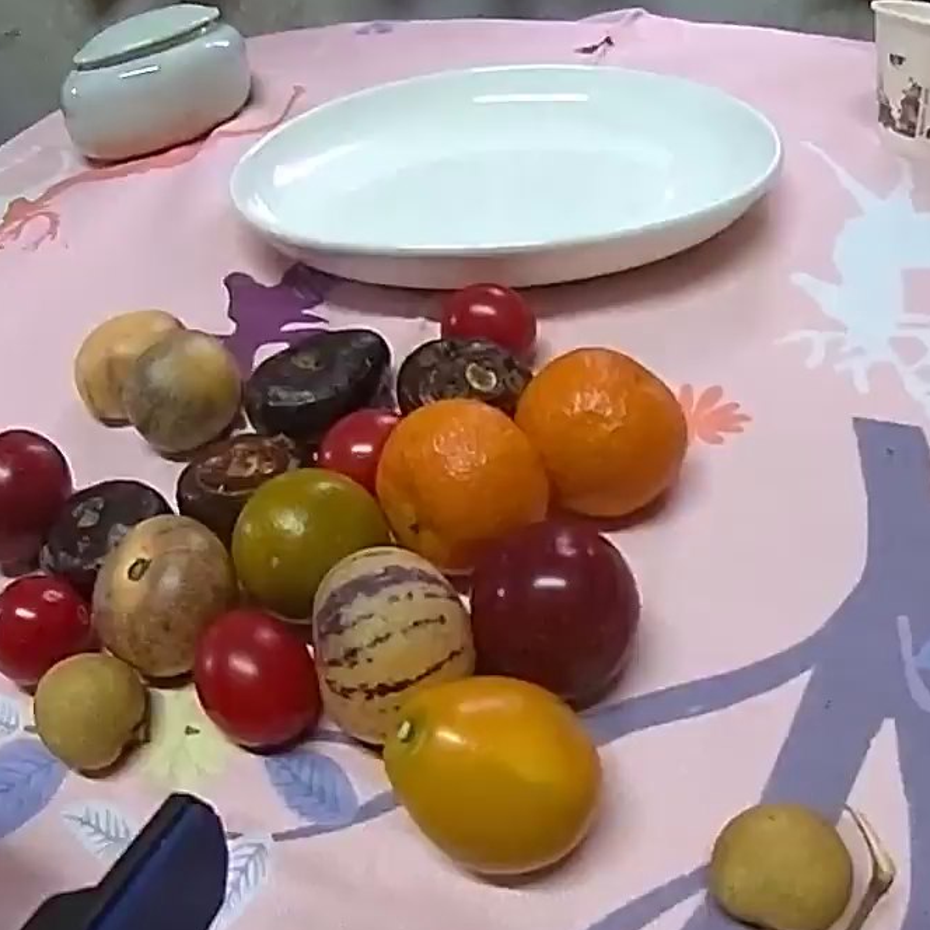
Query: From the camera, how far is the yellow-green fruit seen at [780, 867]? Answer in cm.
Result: Approx. 14.9 centimetres.
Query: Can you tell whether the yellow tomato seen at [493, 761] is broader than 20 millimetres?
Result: Yes.
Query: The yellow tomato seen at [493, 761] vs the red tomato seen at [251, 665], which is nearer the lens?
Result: The yellow tomato.
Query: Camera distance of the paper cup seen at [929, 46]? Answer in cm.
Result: Approx. 38.4 centimetres.
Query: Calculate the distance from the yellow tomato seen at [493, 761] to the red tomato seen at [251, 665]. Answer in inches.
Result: Approx. 2.6 inches.
